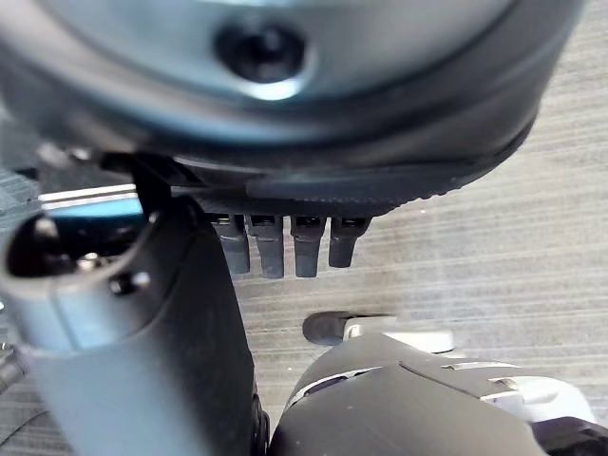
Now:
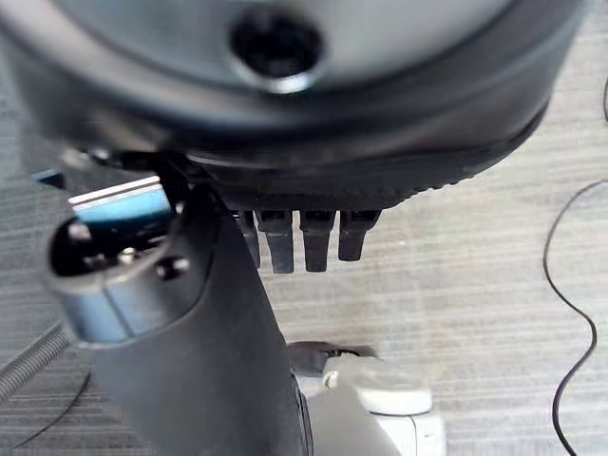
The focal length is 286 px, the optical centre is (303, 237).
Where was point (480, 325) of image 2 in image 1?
[506, 293]
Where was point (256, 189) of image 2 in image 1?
on the gripper
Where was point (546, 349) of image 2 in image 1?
[580, 317]
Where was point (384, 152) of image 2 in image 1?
on the gripper
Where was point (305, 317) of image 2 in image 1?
[326, 287]
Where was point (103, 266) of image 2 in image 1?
on the gripper
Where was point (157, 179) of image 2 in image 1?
moved
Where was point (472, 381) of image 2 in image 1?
[497, 350]
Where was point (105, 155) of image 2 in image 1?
moved
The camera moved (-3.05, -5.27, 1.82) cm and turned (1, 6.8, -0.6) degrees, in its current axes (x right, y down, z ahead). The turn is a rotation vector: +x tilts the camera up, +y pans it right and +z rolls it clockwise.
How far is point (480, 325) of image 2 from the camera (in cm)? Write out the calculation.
Match in image 1: (506, 293)
Lens distortion: small
Corrected for the turn = (506, 293) rotated by (-1, -6.8, 0.6) degrees = (459, 296)
Shift in y = 296 - 325 = -29 px
Pixels from centre = 296 - 237 = 59 px
Depth = (focal length * move down - pixels from centre * move ahead) / shift = (286 * (-5.27) - 59 * 1.82) / (-29) = (-1507.22 - 107.38) / (-29) = -1614.6 / (-29) = 55.7 cm
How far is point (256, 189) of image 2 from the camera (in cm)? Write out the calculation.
Match in image 1: it moves with the camera, so can't triangulate
Depth by eye: about 6.2 cm
